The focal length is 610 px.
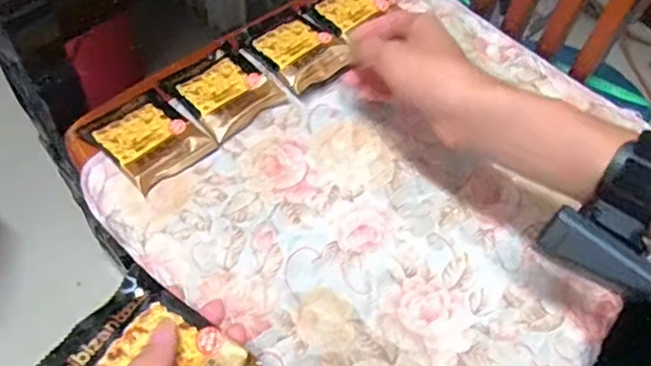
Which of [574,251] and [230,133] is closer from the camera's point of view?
[574,251]

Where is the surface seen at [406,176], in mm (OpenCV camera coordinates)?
(69, -6, 519)

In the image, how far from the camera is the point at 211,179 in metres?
0.498

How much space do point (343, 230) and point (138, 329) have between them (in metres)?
0.199

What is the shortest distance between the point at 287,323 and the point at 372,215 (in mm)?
115

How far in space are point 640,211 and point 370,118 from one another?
0.835ft

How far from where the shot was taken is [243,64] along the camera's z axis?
55.3 centimetres

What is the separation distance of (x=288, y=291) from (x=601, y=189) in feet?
0.741

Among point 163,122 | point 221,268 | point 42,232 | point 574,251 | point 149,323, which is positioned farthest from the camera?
point 42,232

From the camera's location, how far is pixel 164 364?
0.308 metres

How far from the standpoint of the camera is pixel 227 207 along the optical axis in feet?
1.592

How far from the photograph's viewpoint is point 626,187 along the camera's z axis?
1.149 feet

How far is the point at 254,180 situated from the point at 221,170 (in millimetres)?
29

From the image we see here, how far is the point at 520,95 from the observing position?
381 mm

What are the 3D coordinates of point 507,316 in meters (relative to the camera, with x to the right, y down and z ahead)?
(0.137, 0.100, 0.456)

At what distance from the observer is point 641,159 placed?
34.3 cm

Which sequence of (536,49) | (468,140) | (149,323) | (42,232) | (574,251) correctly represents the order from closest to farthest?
(149,323)
(574,251)
(468,140)
(536,49)
(42,232)

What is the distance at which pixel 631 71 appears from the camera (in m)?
1.189

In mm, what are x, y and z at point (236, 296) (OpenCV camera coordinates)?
(-65, 83, 444)

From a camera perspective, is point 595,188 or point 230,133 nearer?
point 595,188

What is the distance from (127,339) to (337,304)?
6.75 inches

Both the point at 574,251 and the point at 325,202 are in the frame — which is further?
the point at 325,202

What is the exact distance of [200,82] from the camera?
53.7 centimetres
